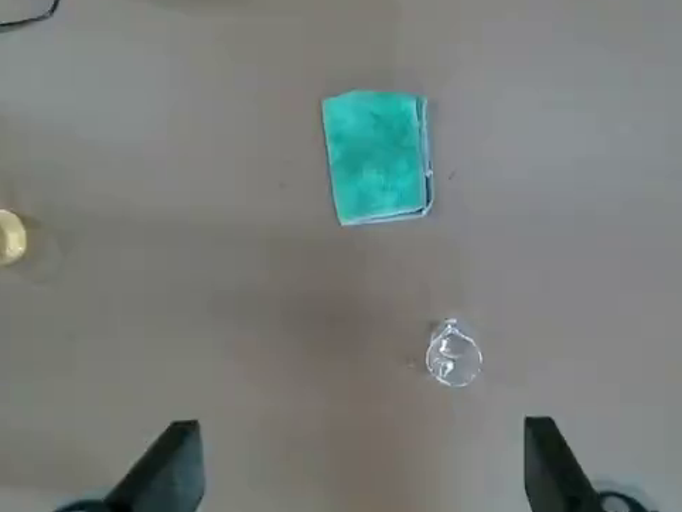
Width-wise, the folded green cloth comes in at 12 cm.
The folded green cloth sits 63 cm from the camera.
